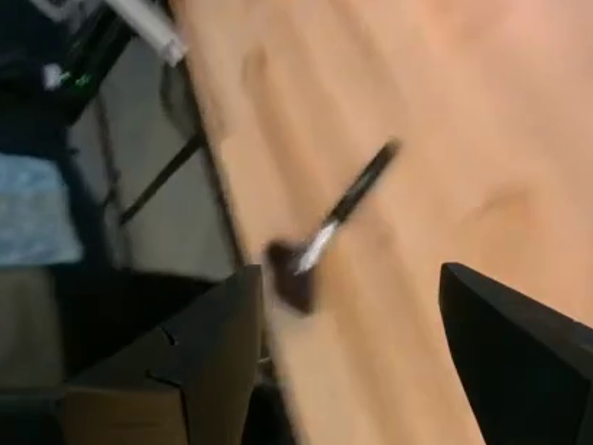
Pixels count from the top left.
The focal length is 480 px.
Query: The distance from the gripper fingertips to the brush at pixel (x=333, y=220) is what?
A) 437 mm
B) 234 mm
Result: B)
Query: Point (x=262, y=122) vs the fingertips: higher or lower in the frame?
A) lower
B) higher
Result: B)
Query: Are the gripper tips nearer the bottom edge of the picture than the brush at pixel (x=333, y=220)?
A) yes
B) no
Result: A)
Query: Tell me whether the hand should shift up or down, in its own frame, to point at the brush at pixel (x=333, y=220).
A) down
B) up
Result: A)
